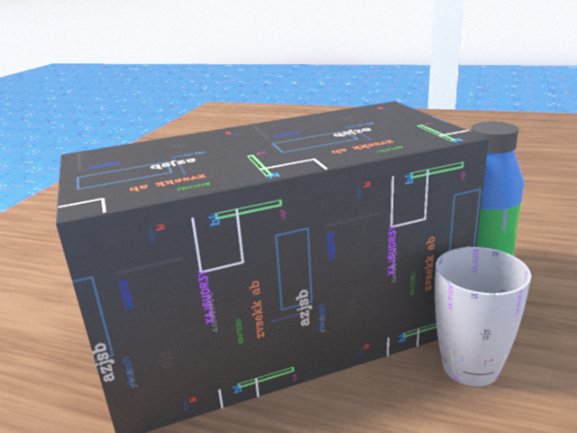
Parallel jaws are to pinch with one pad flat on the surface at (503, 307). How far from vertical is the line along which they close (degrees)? 88 deg.
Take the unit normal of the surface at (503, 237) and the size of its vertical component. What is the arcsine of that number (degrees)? 0 deg.
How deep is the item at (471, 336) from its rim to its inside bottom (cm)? 6 centimetres.
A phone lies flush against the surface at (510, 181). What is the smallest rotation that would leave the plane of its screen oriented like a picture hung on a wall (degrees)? 23 deg.
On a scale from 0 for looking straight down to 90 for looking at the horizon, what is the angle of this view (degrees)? 64 deg.
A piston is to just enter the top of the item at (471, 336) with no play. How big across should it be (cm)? 5 centimetres.
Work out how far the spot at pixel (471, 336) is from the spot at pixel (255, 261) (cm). 13 centimetres.
